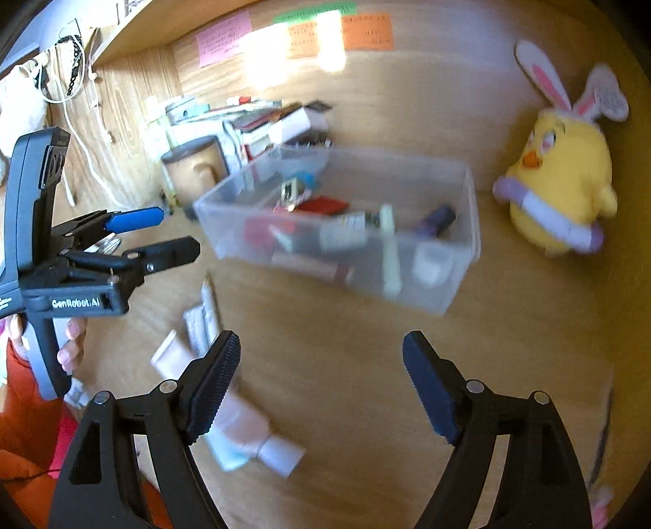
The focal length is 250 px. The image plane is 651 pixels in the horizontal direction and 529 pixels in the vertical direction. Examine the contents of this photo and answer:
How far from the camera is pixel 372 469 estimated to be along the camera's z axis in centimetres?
11.9

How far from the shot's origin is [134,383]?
0.167 meters

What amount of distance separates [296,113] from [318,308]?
0.286m

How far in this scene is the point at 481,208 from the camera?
1.014ft

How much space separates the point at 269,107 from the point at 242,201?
7.05 inches

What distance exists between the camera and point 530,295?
0.637 feet

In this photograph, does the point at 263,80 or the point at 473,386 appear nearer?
the point at 473,386

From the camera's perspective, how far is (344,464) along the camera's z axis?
12.4cm

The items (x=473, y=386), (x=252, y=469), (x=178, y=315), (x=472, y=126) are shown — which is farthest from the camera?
(x=472, y=126)

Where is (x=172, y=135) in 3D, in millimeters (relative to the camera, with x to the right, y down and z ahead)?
(-252, -215, 324)

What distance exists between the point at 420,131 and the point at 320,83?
17.9 cm

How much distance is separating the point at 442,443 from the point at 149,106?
1.754ft

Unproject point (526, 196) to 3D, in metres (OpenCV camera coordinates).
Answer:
(0.204, -0.070, 0.190)

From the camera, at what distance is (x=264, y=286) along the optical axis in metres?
0.244

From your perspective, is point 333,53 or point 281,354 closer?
point 281,354

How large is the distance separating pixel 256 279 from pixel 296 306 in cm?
5.8

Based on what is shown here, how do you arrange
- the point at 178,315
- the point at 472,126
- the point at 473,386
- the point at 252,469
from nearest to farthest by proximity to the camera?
the point at 473,386
the point at 252,469
the point at 178,315
the point at 472,126

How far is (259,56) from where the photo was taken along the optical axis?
32.7cm

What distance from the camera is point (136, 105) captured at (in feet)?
1.085

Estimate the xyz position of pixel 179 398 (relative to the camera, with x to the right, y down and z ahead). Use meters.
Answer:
(-0.045, 0.042, 0.061)

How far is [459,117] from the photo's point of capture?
289 mm

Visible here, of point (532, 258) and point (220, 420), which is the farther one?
point (532, 258)

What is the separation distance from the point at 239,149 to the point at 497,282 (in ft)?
1.296
